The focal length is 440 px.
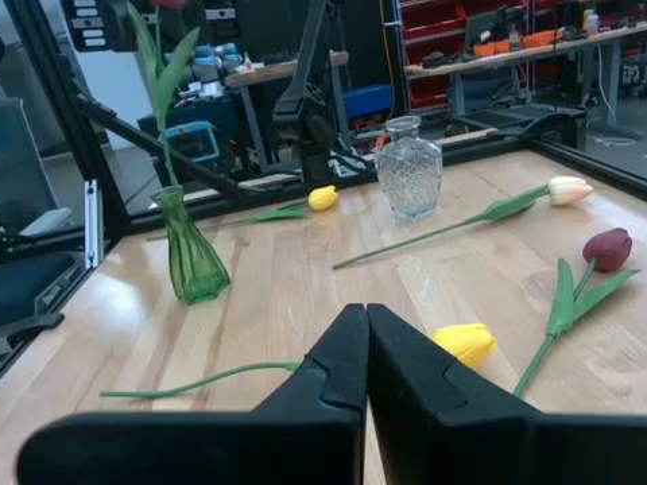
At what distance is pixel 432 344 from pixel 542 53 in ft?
11.15

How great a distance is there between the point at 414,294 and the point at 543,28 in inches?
166.84

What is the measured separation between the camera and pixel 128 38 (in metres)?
0.45

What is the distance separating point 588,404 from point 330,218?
0.43m

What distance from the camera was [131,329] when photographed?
476 millimetres

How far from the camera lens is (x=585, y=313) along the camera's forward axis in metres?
0.35

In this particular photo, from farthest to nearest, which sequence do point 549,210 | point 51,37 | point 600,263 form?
point 51,37
point 549,210
point 600,263

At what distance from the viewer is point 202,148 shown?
8.826 ft

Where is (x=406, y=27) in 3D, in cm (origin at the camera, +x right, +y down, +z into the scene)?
(80.9, -209.8, 422.8)

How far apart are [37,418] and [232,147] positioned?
2.62m

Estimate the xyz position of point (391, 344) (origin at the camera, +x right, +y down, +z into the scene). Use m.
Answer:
(0.013, 0.019, 0.081)

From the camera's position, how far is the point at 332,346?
0.256 ft

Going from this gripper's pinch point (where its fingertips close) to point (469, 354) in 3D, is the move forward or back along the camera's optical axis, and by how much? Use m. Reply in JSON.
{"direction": "forward", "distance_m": 0.192}

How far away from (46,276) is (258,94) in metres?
1.76

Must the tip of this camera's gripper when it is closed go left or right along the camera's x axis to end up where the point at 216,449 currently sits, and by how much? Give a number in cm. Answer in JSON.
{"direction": "left", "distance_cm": 2.0}

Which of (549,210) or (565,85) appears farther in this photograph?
(565,85)

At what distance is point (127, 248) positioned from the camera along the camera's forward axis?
2.344 feet

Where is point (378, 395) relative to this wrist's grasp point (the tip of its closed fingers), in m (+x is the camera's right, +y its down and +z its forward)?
(0.000, 0.011, -0.023)

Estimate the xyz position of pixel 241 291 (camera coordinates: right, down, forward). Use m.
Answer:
(-0.094, 0.057, 0.501)

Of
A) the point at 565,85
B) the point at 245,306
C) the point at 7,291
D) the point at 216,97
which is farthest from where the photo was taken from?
the point at 565,85

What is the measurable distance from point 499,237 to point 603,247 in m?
0.12

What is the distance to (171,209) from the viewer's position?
470 millimetres

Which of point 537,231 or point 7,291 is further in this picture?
point 7,291

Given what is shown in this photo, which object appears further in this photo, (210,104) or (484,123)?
(210,104)

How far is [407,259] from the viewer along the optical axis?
490mm

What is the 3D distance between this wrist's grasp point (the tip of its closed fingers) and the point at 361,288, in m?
0.35

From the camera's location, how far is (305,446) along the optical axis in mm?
34
